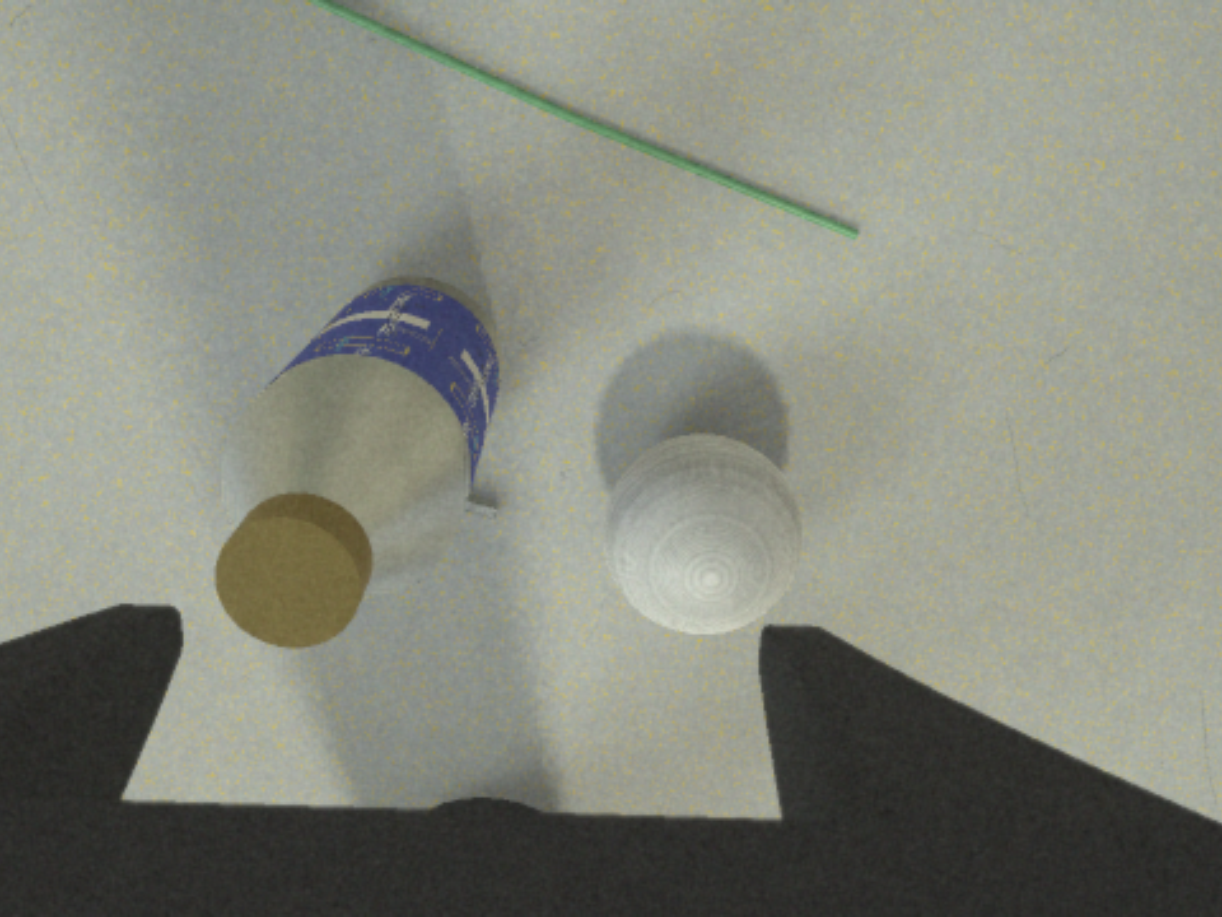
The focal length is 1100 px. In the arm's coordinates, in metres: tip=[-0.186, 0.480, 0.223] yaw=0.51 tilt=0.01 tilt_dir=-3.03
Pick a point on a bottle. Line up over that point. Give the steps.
Bottle: at (357, 459)
Going straight down, the gripper lands at: (558, 235)
Error right in the image ≈ -0.039 m
Error up in the image ≈ -0.029 m
Image right, in the arm's axes = (cos(yaw), sin(yaw)) = (cos(0.51), sin(0.51)) = (0.873, 0.488)
Image up, in the arm's axes = (-sin(yaw), cos(yaw)) = (-0.488, 0.873)
Move = error right · image right + error up · image up = -0.039 · (0.873, 0.488) + (-0.029) · (-0.488, 0.873) = (-0.020, -0.044) m
Target = tip + move = (-0.186, 0.480) + (-0.020, -0.044) = (-0.206, 0.436) m
Length of the move = √((-0.020)² + (-0.044)²) = 0.048 m
Lined up before the move (within 0.02 m)? 0.048 ≥ 0.02, so no
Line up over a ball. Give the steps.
Ball: at (703, 533)
Going straight down, the gripper lands at: (558, 235)
Error right in the image ≈ 0.049 m
Error up in the image ≈ -0.078 m
Image right, in the arm's axes = (cos(yaw), sin(yaw)) = (cos(0.51), sin(0.51)) = (0.873, 0.488)
Image up, in the arm's axes = (-sin(yaw), cos(yaw)) = (-0.488, 0.873)
Move = error right · image right + error up · image up = 0.049 · (0.873, 0.488) + (-0.078) · (-0.488, 0.873) = (0.081, -0.044) m
Target = tip + move = (-0.186, 0.480) + (0.081, -0.044) = (-0.105, 0.436) m
Length of the move = √(0.081² + (-0.044)²) = 0.092 m
Lined up before the move (within 0.02 m)? 0.092 ≥ 0.02, so no
